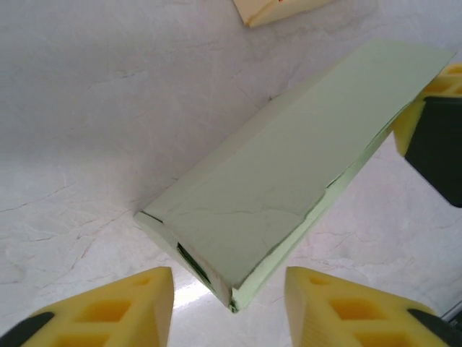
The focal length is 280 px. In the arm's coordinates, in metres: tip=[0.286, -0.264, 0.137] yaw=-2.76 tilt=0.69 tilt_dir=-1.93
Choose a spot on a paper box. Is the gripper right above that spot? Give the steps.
Paper box: pixel (233, 217)
Going straight down, the gripper lands at: (147, 232)
Error right in the image ≈ 0.000 m
Error up in the image ≈ 0.022 m
Image right, in the arm's axes = (cos(yaw), sin(yaw)) = (cos(-2.76), sin(-2.76)) = (-0.928, -0.372)
Image up, in the arm's axes = (-sin(yaw), cos(yaw)) = (0.372, -0.928)
Move = error right × image right + error up × image up = 0.000 × (-0.928, -0.372) + 0.022 × (0.372, -0.928) = (0.008, -0.020) m
Goal = tip + move = (0.286, -0.264) + (0.008, -0.020) = (0.294, -0.284) m
Distance to move = √(0.008² + (-0.020)²) = 0.022 m
Lined up (within 0.02 m)? 0.022 ≥ 0.02, so no
